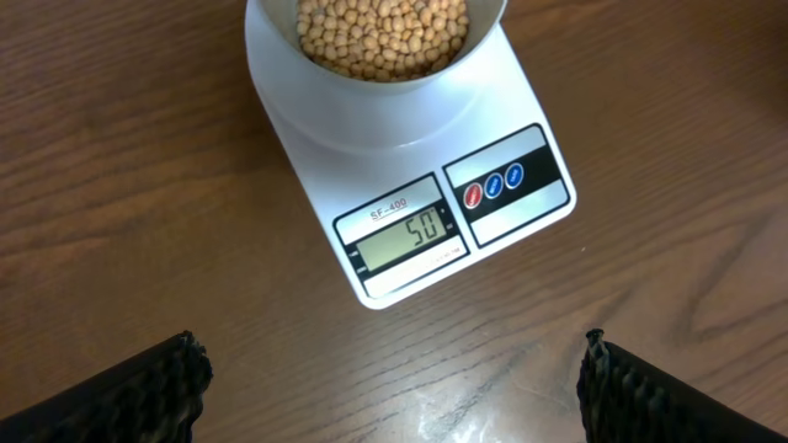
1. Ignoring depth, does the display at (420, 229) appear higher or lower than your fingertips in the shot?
The display at (420, 229) is higher in the shot.
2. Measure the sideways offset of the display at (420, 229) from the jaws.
Maybe 0.014 metres right.
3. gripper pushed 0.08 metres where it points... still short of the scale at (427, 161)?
yes
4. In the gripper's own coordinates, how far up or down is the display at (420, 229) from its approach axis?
Move the gripper 0.038 metres down.
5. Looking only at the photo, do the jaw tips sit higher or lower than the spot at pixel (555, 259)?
In the photo, the jaw tips appear lower than the spot at pixel (555, 259).
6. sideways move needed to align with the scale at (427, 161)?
Looks like 0.018 metres right.
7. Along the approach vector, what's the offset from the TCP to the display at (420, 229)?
Roughly 0.144 metres.
